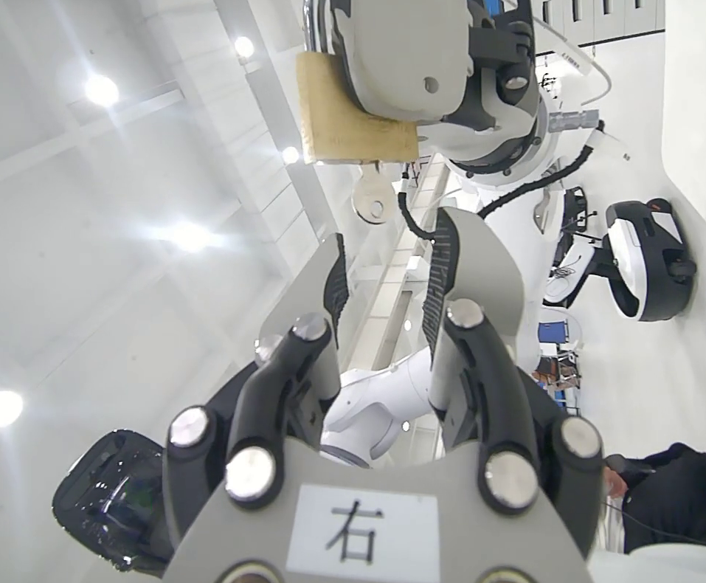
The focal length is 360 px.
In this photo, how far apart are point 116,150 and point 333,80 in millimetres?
3442

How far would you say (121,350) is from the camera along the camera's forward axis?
2997mm

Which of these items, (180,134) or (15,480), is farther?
(180,134)

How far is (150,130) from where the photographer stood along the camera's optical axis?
2909mm

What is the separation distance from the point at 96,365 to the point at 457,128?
11.395ft

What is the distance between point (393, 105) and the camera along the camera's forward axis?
0.312 ft

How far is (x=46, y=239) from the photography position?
2450mm

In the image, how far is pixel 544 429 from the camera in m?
0.071

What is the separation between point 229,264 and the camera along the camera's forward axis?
3.747 m

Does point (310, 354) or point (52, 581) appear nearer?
point (310, 354)

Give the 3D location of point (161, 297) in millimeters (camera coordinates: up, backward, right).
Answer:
(-43, -3211, -1720)

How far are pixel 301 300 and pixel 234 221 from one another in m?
3.920

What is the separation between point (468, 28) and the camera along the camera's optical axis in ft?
0.342

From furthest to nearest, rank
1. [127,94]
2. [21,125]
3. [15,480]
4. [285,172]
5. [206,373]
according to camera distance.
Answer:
[285,172]
[206,373]
[127,94]
[15,480]
[21,125]

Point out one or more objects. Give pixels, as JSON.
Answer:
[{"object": "silver key", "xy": [372, 201]}]

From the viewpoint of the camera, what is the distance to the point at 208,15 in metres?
3.042

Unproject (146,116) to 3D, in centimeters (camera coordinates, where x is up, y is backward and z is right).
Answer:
(152.2, -286.6, -182.4)

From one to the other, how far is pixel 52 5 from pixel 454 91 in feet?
12.216
